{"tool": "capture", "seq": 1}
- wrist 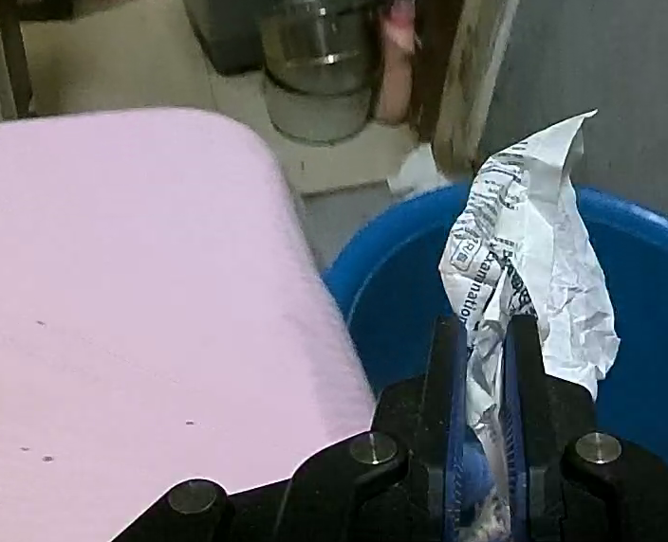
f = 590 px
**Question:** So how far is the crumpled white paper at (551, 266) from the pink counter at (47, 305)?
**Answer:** approximately 0.152 m

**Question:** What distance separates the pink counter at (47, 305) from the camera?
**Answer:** approximately 0.173 m

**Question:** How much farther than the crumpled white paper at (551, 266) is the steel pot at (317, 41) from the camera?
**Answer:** approximately 0.748 m

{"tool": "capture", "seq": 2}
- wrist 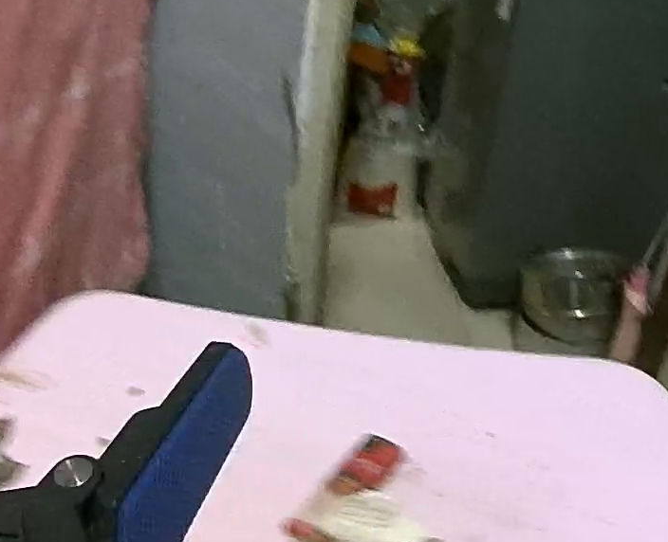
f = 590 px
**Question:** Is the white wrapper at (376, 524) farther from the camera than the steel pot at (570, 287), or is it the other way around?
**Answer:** the steel pot

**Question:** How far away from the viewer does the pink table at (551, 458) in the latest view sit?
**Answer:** approximately 0.308 m

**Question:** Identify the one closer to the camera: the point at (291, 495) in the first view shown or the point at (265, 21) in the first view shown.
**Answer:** the point at (291, 495) in the first view shown

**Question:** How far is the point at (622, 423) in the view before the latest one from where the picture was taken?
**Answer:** approximately 0.394 m

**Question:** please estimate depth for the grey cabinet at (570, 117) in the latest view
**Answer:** approximately 1.096 m

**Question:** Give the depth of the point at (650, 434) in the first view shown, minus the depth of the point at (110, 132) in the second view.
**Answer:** -0.207 m

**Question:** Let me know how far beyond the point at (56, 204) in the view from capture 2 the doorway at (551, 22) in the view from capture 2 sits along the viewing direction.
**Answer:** approximately 0.528 m

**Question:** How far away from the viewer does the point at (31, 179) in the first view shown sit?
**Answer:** approximately 0.210 m

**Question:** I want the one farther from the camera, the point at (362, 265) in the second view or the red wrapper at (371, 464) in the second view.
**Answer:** the point at (362, 265) in the second view

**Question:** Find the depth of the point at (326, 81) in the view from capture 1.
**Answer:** approximately 0.911 m

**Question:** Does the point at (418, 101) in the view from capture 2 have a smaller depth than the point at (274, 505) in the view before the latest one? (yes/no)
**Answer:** no

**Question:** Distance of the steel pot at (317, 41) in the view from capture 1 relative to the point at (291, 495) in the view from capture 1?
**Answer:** approximately 0.893 m

